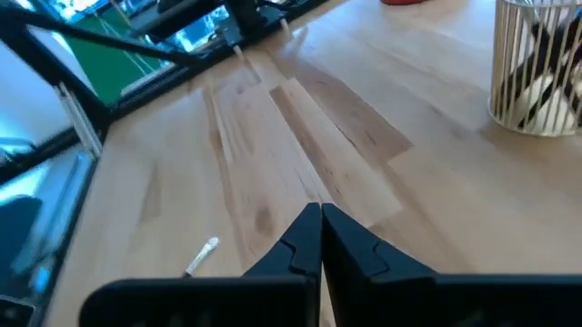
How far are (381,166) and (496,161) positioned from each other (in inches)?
3.37

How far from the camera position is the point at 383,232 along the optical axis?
219mm

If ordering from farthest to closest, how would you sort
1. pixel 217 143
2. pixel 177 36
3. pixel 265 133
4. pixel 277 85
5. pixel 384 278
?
1. pixel 177 36
2. pixel 277 85
3. pixel 217 143
4. pixel 265 133
5. pixel 384 278

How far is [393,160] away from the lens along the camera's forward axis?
0.260 m

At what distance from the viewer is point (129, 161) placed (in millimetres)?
457

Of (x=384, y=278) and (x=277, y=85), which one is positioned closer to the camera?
(x=384, y=278)

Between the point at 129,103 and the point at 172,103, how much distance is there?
11.4cm

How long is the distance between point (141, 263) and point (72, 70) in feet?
1.450

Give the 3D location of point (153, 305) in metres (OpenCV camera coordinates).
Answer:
(-0.017, 0.017, 0.035)

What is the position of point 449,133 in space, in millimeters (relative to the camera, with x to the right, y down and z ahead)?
(133, -26, 255)

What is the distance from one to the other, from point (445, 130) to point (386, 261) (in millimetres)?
231

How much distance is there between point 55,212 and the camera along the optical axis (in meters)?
0.433

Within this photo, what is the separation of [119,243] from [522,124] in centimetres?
40.7

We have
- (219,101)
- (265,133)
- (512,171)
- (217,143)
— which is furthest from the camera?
(219,101)

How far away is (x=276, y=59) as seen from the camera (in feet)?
1.645

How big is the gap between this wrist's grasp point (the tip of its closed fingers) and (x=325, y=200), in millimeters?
152

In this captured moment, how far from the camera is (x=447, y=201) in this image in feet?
0.706

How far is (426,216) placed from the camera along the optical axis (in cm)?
21.4

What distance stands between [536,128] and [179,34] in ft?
3.019

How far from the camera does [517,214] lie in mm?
191

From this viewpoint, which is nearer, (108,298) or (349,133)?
(108,298)

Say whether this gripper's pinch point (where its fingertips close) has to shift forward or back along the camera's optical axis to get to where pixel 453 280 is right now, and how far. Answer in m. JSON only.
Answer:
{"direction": "back", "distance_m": 0.073}

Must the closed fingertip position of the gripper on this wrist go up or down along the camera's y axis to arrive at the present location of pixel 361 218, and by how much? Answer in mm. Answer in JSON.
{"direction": "down", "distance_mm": 25}

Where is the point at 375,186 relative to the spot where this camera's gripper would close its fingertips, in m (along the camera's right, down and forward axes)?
(0.055, 0.000, 0.140)

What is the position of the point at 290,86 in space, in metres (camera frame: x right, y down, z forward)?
(-0.009, -0.110, 0.419)

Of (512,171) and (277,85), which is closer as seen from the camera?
(512,171)

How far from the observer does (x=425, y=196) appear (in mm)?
225
